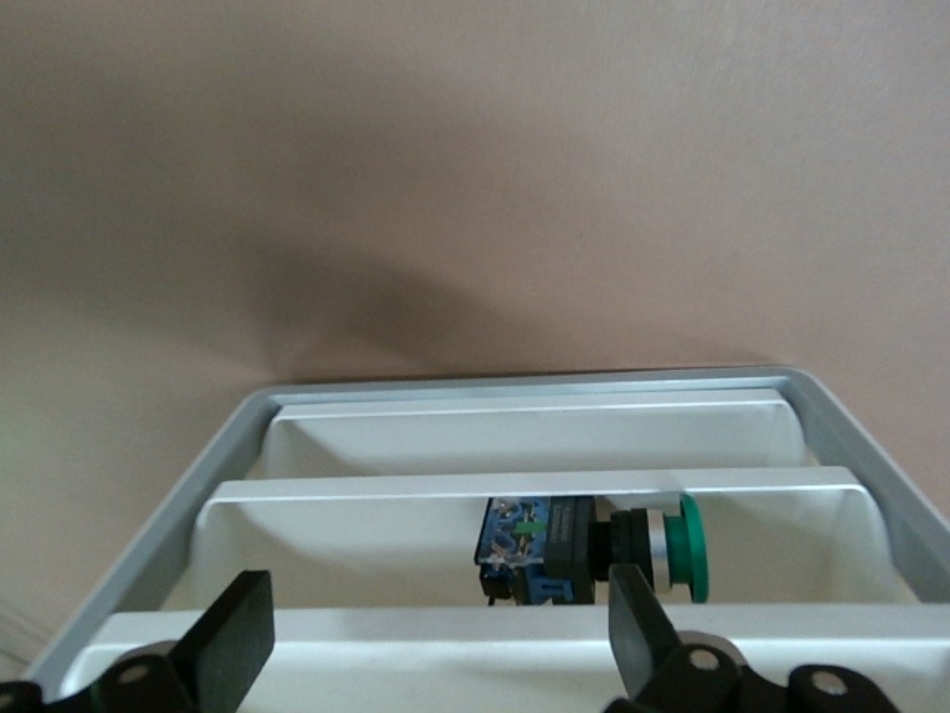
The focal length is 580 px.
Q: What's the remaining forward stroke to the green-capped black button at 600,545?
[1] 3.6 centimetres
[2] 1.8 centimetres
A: 1
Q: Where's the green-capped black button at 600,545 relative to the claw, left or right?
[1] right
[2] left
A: 1
